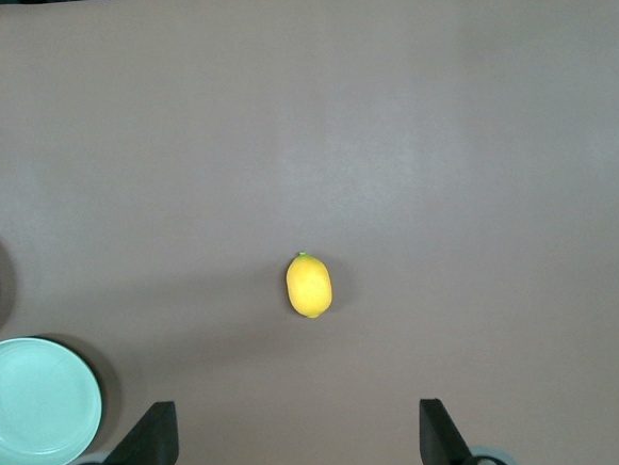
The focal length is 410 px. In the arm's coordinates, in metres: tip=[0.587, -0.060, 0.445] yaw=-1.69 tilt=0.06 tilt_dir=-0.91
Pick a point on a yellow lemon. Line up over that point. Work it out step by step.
Yellow lemon: pixel (309, 286)
Going straight down, the gripper lands at: (303, 279)
Gap right in the picture ≈ 0.008 m
Gap up in the picture ≈ -0.009 m
Picture right, in the arm's axes = (cos(yaw), sin(yaw)) = (cos(-1.69), sin(-1.69)) = (-0.119, -0.993)
Picture up, in the arm's axes = (-sin(yaw), cos(yaw)) = (0.993, -0.119)
Move = gap right × picture right + gap up × picture up = 0.008 × (-0.119, -0.993) + (-0.009) × (0.993, -0.119) = (-0.010, -0.007) m
Goal = tip + move = (0.587, -0.060) + (-0.010, -0.007) = (0.577, -0.067) m
Length of the move = √((-0.010)² + (-0.007)²) = 0.012 m
Lined up to begin with (within 0.02 m)? 0.012 < 0.02, so yes
